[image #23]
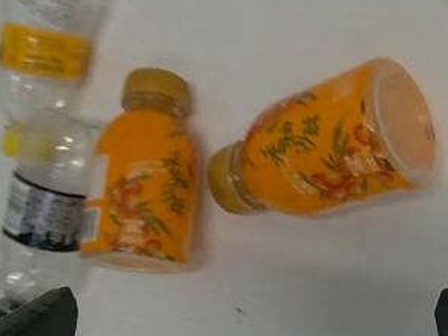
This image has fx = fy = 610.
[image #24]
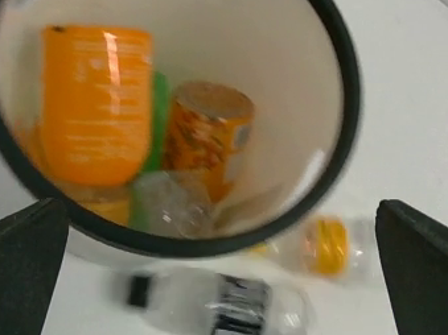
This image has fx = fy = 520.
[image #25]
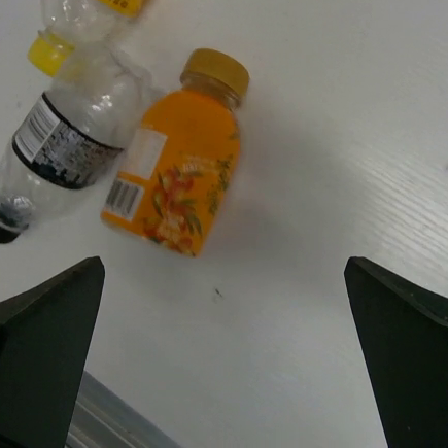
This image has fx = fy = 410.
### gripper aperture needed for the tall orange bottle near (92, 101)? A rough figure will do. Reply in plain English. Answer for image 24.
Measured across, the tall orange bottle near (92, 101) comes to 6 centimeters.

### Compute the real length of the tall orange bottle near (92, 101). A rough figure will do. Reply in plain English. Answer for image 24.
The physical length of the tall orange bottle near (92, 101) comes to roughly 9 centimeters.

